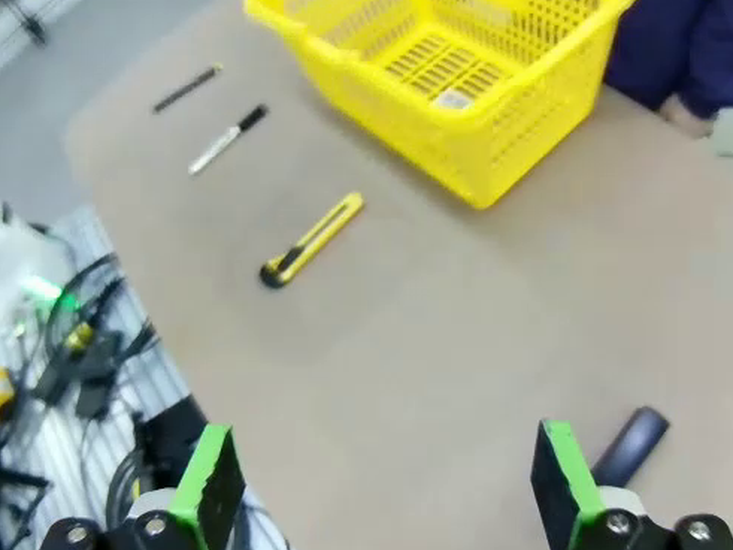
From where the picture was taken, point 688,495 is about 14.8 inches away.
Point 605,269 sits 19.3 inches from the camera.
Looking at point 688,356 and point 23,392, the camera sits closer to point 688,356.
